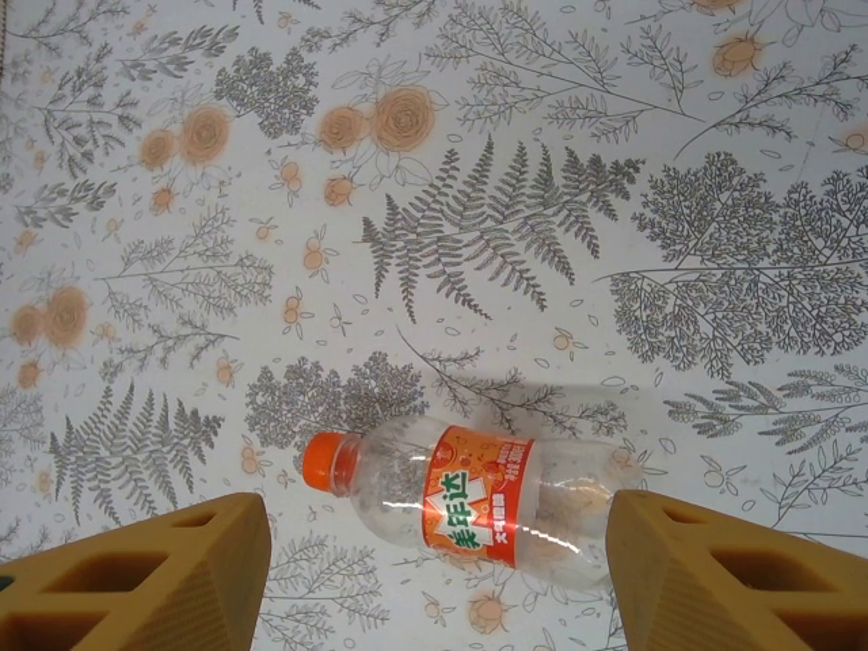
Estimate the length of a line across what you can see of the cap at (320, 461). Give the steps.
Real span ≈ 2.8 cm
Opposite edges: (314, 487), (327, 432)
Apparent span = √((327 - 314)² + (487 - 432)²) = 57 px
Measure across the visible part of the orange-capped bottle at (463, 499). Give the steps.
Real span ≈ 5.3 cm
Opposite edges: (450, 552), (481, 433)
Apparent span = √((481 - 450)² + (552 - 433)²) = 123 px
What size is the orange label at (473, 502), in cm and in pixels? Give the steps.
Real span ≈ 5.2 cm
Opposite edges: (465, 554), (484, 434)
Apparent span = √((484 - 465)² + (554 - 434)²) = 121 px
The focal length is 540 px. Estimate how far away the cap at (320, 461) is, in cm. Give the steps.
Distance from the camera = focal length · real span / apparent span = 540 · 2.8 / 57 = 26.5 cm
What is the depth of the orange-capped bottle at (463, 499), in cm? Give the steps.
Distance from the camera = focal length · real span / apparent span = 540 · 5.3 / 123 = 23.3 cm
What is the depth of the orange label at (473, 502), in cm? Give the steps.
Distance from the camera = focal length · real span / apparent span = 540 · 5.2 / 121 = 23.2 cm
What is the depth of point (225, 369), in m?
0.34
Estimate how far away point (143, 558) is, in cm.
7.1
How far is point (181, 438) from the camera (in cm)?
35.0
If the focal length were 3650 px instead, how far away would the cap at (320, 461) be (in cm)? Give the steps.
Distance from the camera = focal length · real span / apparent span = 3650 · 2.8 / 57 = 179.3 cm
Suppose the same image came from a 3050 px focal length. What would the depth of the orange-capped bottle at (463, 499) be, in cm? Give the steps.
Distance from the camera = focal length · real span / apparent span = 3050 · 5.3 / 123 = 131.4 cm
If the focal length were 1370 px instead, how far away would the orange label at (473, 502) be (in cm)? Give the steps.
Distance from the camera = focal length · real span / apparent span = 1370 · 5.2 / 121 = 58.9 cm
